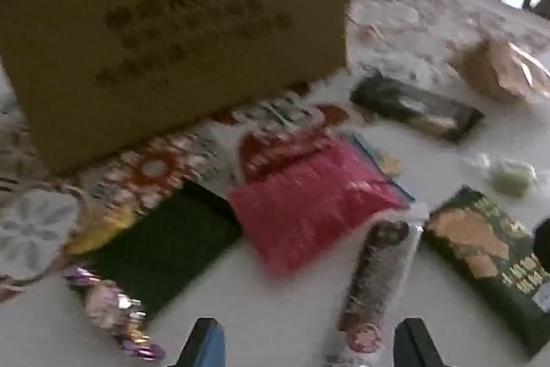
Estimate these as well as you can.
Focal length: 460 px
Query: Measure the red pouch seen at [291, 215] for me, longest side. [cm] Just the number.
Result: 7.5
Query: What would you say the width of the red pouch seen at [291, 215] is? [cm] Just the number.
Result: 4.3
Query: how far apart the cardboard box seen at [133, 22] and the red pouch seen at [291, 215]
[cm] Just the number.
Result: 14.7
